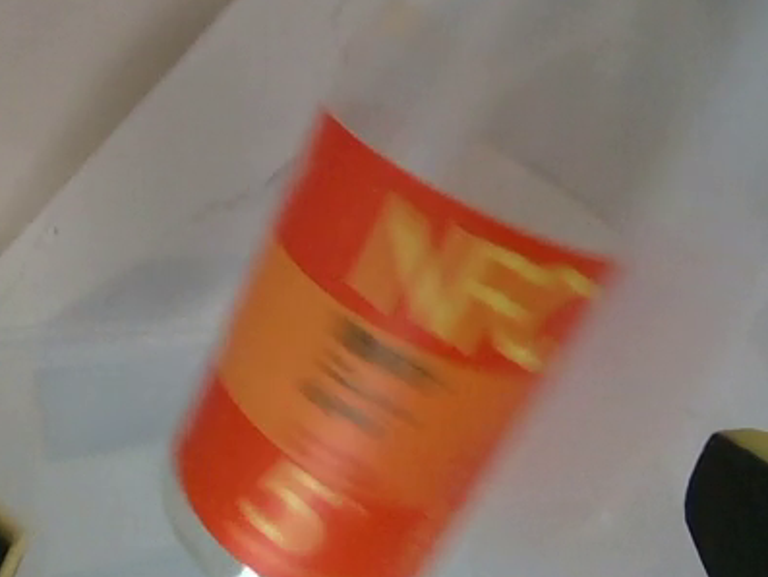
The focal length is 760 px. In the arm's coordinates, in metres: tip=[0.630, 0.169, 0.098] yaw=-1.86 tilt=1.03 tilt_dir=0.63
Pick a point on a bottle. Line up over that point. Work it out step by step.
Bottle: at (438, 328)
Where the gripper would land: (645, 395)
Gap right in the picture ~ -0.006 m
Gap up in the picture ~ 0.015 m
Picture right, in the arm's axes = (cos(yaw), sin(yaw)) = (cos(-1.86), sin(-1.86)) = (-0.285, -0.958)
Picture up, in the arm's axes = (-sin(yaw), cos(yaw)) = (0.958, -0.285)
Move = gap right * picture right + gap up * picture up = -0.006 * (-0.285, -0.958) + 0.015 * (0.958, -0.285) = (0.016, 0.001) m
New position = tip + move = (0.630, 0.169) + (0.016, 0.001) = (0.646, 0.170) m
Length of the move = sqrt(0.016**2 + 0.001**2) = 0.016 m
Lined up to begin with (within 0.02 m)? 0.016 < 0.02, so yes
